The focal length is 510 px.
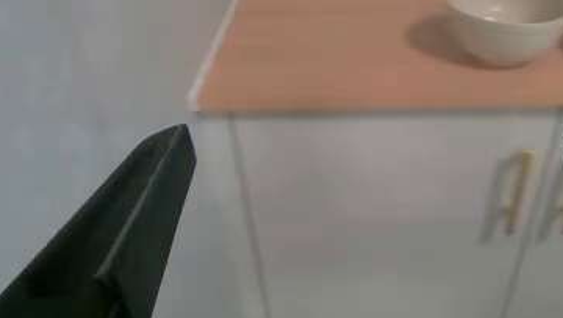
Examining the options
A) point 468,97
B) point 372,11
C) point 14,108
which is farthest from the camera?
point 372,11

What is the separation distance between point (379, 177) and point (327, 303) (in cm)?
27.1

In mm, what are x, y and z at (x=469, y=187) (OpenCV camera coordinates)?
(240, 36, 626)

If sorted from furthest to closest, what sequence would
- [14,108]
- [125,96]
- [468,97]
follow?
[468,97] > [125,96] > [14,108]

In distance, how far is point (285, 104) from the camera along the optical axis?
541mm

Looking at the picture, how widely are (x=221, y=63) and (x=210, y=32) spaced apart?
2.01 inches

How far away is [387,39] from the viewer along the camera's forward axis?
63.0 cm

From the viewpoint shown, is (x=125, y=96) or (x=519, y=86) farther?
(x=519, y=86)

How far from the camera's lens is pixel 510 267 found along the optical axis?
2.366ft

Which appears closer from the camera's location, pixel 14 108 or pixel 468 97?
pixel 14 108

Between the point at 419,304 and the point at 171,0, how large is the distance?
0.577 meters

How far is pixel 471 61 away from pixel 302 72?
7.82 inches

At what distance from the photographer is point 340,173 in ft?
2.023

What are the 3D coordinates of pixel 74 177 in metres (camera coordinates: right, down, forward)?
(-0.130, 0.012, 0.340)

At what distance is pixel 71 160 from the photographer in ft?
1.102

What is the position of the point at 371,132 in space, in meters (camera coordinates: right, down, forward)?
(0.103, -0.030, 0.572)

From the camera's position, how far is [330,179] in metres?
0.623

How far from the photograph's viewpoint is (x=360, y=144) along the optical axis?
585 millimetres

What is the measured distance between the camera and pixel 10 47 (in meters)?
0.280

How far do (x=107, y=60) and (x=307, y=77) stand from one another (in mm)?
235

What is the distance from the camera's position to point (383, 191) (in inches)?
25.00

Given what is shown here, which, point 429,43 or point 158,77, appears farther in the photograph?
point 429,43

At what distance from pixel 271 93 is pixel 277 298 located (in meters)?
0.378
